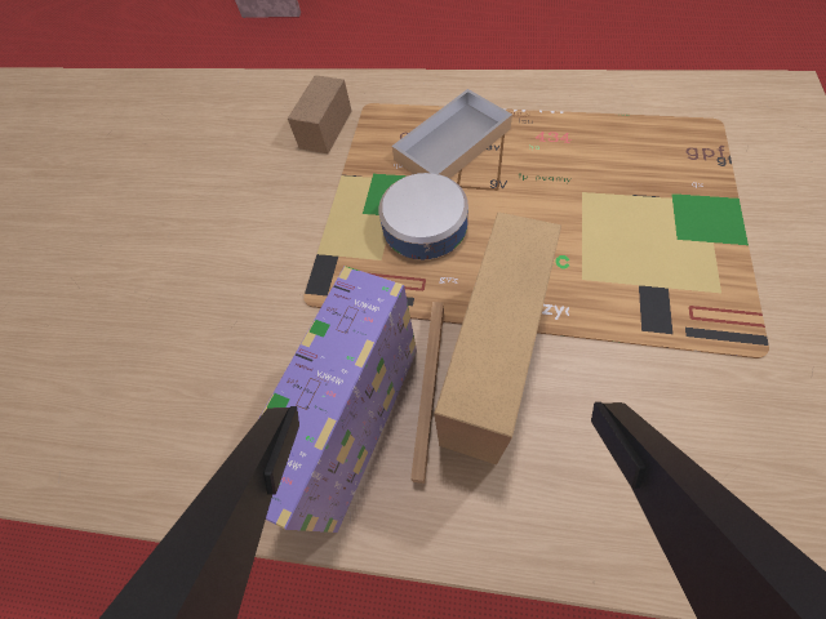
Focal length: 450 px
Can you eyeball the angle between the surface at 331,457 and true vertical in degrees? 0
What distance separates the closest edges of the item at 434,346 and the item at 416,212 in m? 0.05
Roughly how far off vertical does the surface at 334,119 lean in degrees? 0
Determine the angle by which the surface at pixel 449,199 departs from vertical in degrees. 90
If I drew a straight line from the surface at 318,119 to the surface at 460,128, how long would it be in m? 0.16
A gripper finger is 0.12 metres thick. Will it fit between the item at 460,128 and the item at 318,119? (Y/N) N
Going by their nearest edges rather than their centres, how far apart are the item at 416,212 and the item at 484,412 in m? 0.05
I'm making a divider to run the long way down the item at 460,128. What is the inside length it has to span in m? 0.11
